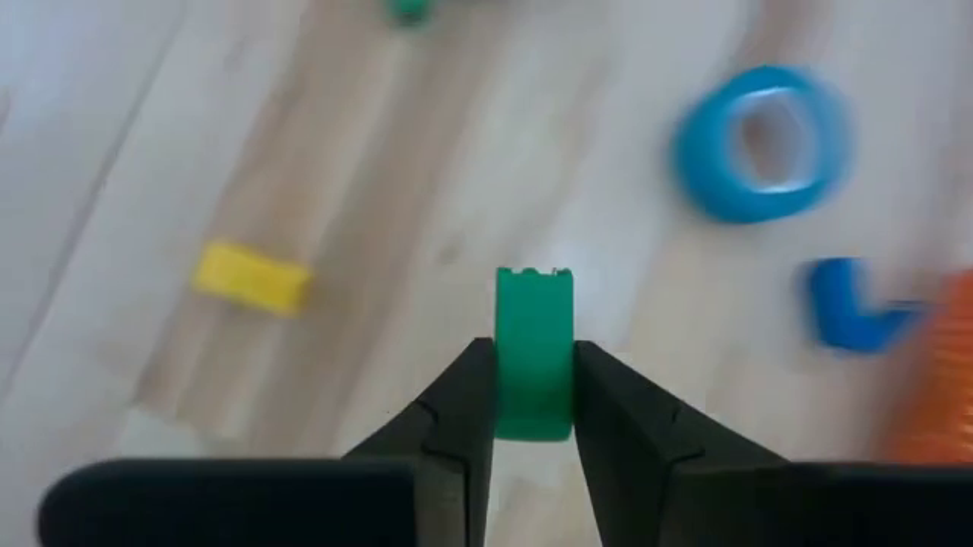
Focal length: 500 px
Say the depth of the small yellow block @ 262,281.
184 millimetres

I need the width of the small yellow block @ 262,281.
19 millimetres

